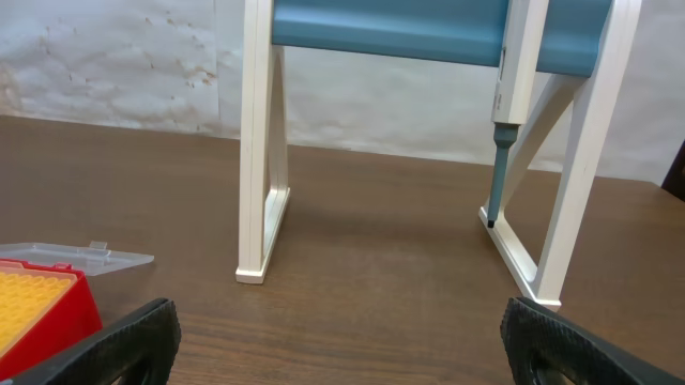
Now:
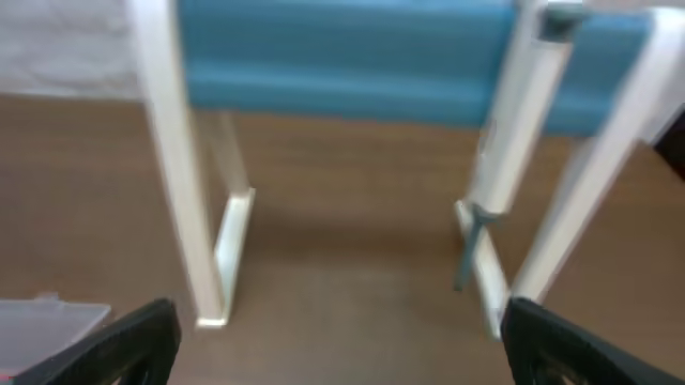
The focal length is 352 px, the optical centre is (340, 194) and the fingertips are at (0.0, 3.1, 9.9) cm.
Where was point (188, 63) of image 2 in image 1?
[276, 8]
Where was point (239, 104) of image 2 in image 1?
[309, 40]
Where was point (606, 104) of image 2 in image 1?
[595, 47]
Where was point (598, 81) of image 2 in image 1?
[585, 25]
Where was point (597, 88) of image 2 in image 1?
[586, 31]
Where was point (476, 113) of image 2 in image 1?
[492, 53]
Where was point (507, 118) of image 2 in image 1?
[516, 38]
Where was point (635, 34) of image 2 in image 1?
out of view
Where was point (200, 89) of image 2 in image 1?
[282, 27]
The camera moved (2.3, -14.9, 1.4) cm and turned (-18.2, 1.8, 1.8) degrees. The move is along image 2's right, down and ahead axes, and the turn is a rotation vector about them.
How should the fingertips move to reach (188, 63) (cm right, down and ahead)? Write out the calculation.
Match in image 1: (276, 8)
Lens distortion: small
Corrected for the turn = (276, 8) rotated by (18.2, -1.8, -1.8) degrees = (236, -170)
Disparity in y = -170 − 63 = -233 px
Pixels from centre = -170 − 194 = -364 px
Depth = (focal length × move down − pixels from centre × move ahead) / disparity = (352 × (-14.9) − (-364) × 1.4) / (-233) = (-5244.8 − (-509.6)) / (-233) = -4735.2 / (-233) = 20.3 cm
Right of the camera = (x − centre x) × depth / focal length = (188 − 340) × 20.3 / 352 = -8.8 cm
Down from the camera = (y − centre y) × depth / focal length = (63 − 194) × 20.3 / 352 = -7.6 cm
From the fingertips = (right, down, depth) − fingertips = (-8.8, -7.6, 20.3) − (0.0, 3.1, 9.9) = (-8.8, -10.7, 10.4) cm
Is that point where the fingertips would close? no
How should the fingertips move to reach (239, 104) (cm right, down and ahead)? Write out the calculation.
Match in image 1: (309, 40)
Lens distortion: small
Corrected for the turn = (309, 40) rotated by (18.2, -1.8, -1.8) degrees = (281, -120)
Disparity in y = -120 − 104 = -224 px
Pixels from centre = -120 − 194 = -314 px
Depth = (focal length × move down − pixels from centre × move ahead) / disparity = (352 × (-14.9) − (-314) × 1.4) / (-224) = (-5244.8 − (-439.6)) / (-224) = -4805.2 / (-224) = 21.5 cm
Right of the camera = (x − centre x) × depth / focal length = (239 − 340) × 21.5 / 352 = -6.2 cm
Down from the camera = (y − centre y) × depth / focal length = (104 − 194) × 21.5 / 352 = -5.5 cm
From the fingertips = (right, down, depth) − fingertips = (-6.2, -5.5, 21.5) − (0.0, 3.1, 9.9) = (-6.2, -8.6, 11.6) cm
Is that point where the fingertips would close? no
